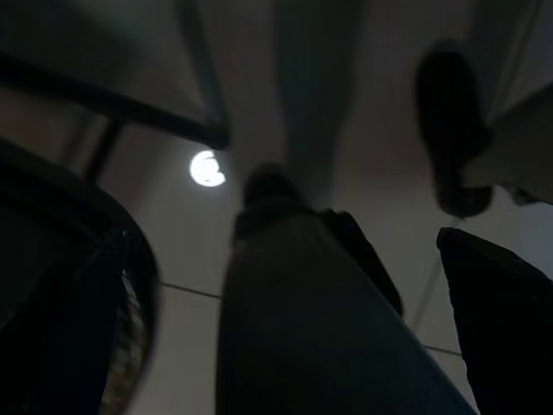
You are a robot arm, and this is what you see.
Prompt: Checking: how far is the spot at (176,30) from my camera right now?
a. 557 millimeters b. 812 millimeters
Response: a

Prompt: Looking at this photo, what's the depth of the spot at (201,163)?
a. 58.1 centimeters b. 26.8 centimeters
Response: a

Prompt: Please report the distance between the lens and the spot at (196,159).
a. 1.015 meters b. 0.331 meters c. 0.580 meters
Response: c

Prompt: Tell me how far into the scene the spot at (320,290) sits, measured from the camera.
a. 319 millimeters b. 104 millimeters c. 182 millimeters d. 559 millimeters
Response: c

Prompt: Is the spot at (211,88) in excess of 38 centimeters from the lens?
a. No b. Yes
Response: b

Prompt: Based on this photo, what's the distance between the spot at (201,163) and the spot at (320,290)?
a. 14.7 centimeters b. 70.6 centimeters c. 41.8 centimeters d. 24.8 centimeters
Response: c

